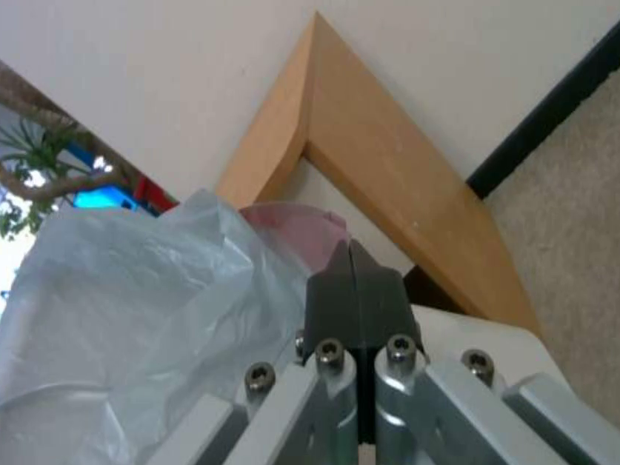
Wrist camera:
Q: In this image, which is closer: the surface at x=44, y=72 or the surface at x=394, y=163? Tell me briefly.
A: Should be the surface at x=394, y=163.
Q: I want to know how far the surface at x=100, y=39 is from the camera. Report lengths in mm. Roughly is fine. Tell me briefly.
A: Estimated at 636 millimeters.
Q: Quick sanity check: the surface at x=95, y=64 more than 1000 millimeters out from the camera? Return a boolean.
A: false
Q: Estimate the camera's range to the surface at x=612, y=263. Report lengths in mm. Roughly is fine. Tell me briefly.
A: 494 millimeters, roughly.
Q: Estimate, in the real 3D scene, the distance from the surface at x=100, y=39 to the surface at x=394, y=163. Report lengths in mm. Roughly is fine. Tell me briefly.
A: Roughly 542 millimeters.
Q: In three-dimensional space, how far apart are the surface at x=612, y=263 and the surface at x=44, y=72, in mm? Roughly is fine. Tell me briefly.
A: Somewhere around 964 millimeters.
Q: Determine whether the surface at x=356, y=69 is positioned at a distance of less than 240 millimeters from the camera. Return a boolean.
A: false
